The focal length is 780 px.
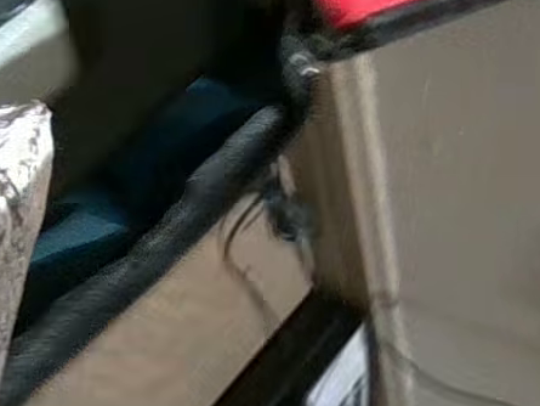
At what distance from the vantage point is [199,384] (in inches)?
23.73

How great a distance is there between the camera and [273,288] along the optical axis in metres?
0.644

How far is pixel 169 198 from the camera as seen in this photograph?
0.245m

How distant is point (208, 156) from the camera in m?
0.255

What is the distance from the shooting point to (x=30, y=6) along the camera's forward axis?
0.192 m

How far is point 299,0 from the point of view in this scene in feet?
0.885

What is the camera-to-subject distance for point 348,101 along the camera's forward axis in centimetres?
51.2

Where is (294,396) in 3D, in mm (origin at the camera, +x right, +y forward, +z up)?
(19, 627, -153)

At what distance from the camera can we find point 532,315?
0.550 metres

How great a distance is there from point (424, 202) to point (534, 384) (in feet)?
0.610

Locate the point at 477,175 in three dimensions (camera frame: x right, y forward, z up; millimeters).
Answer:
(129, 491, 17)

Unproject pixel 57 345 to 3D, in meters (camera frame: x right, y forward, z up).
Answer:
(-0.059, 0.218, -0.039)

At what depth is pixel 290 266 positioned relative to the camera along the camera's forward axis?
0.648 metres

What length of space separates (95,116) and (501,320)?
428mm
